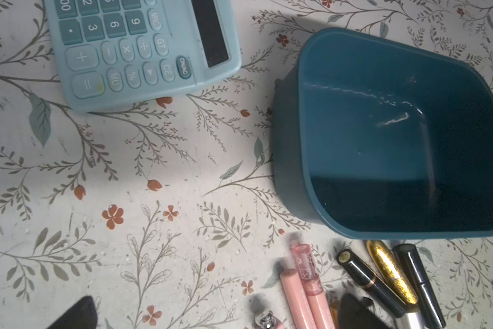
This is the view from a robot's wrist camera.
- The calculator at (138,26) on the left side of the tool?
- yes
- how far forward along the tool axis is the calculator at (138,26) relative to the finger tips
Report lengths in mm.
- 168 millimeters
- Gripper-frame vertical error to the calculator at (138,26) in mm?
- up 95 millimeters
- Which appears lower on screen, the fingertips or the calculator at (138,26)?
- the fingertips
